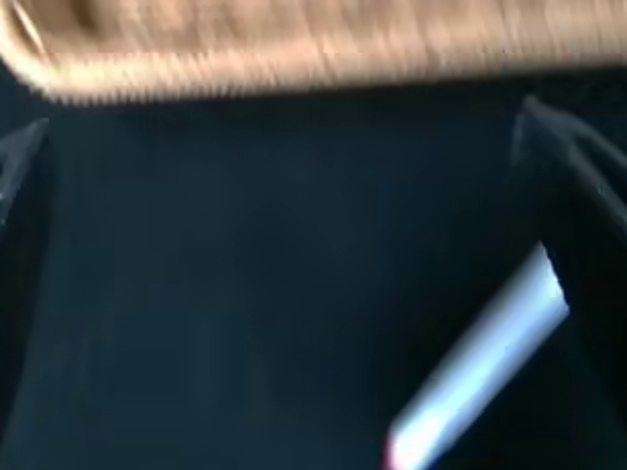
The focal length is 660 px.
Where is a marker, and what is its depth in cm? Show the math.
Location: (477, 383)
Edges: (449, 352), (498, 393)
Apparent size = sqrt((498 - 449)^2 + (393 - 352)^2) = 64 px
Real size ≈ 2.8 cm
Depth = focal length * real size / apparent size = 660 * 2.8 / 64 = 28.9 cm
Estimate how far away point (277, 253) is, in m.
0.280
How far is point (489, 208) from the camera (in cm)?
27.0
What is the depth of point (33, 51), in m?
0.202
